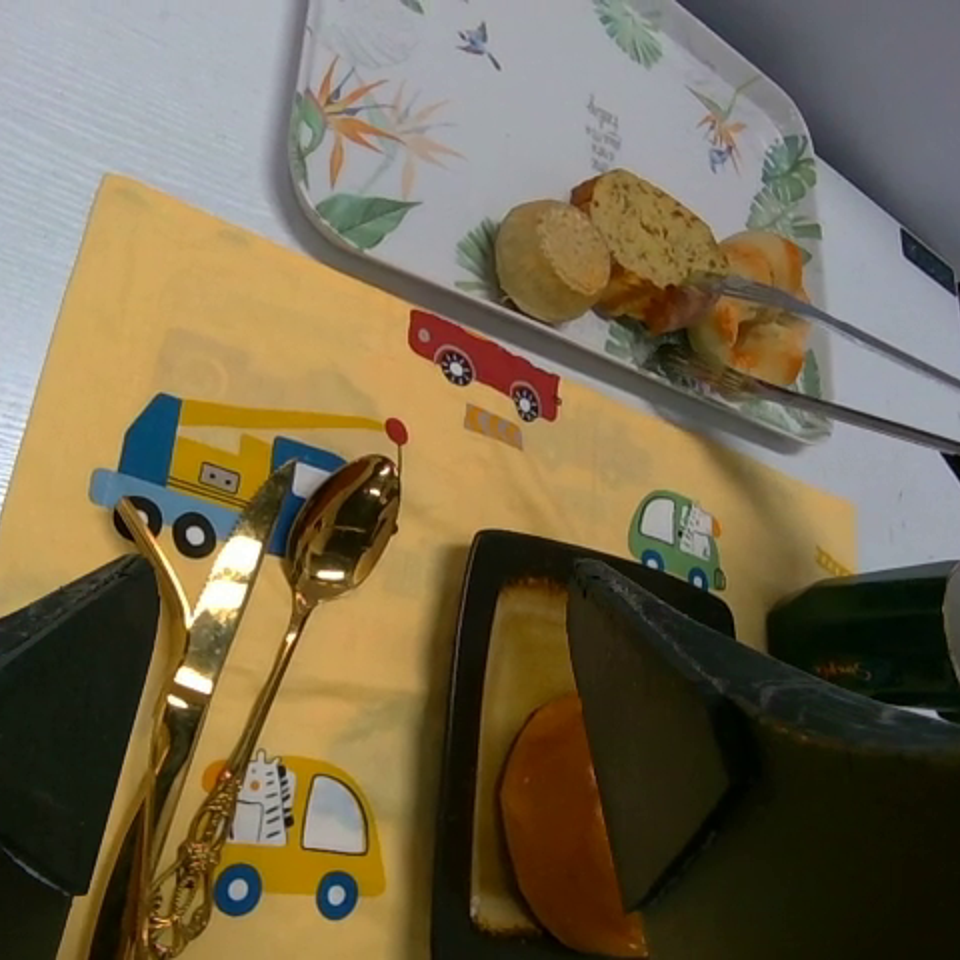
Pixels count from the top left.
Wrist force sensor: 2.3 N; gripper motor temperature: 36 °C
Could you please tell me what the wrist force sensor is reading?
2.3 N
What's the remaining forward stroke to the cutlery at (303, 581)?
3.7 in
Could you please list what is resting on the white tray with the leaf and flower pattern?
Bread or pastry pieces and metal utensil ends
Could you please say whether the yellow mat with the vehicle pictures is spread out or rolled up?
Spread out flat
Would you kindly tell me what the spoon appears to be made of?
Shiny gold-coloured metal
